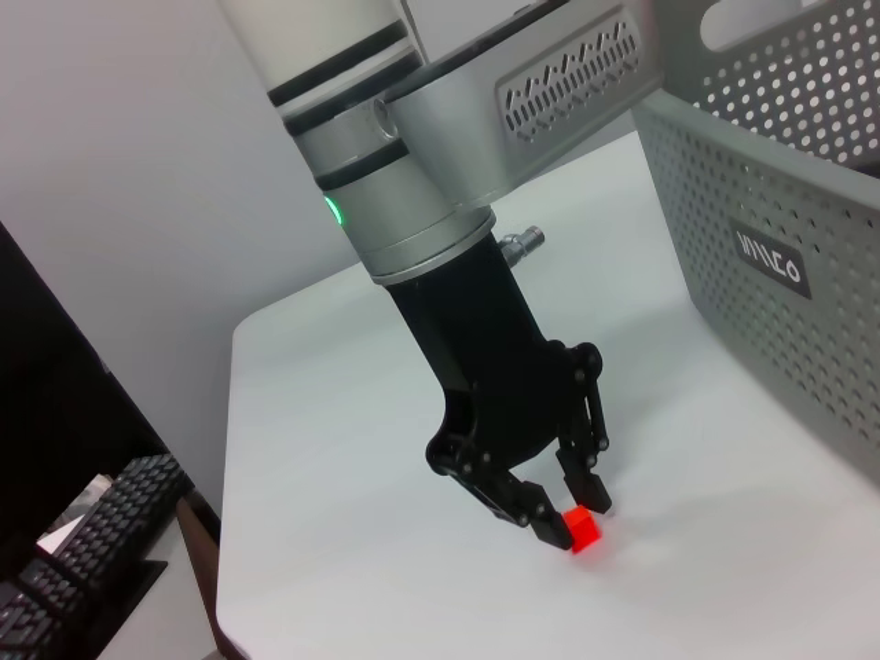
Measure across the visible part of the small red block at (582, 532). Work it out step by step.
Physical span ≈ 2.1 cm
Opposite edges: (571, 509), (589, 546)
Apparent span = √((589 − 571)² + (546 − 509)²) = 41 px
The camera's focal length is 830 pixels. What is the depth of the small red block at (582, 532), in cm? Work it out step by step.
Distance from the camera = focal length × physical span / apparent span = 830 × 2.1 / 41 = 42.5 cm
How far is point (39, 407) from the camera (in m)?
0.853
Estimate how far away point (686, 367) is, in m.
0.483
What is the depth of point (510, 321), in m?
0.329
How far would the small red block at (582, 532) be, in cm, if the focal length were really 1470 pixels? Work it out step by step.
Distance from the camera = focal length × physical span / apparent span = 1470 × 2.1 / 41 = 75.3 cm
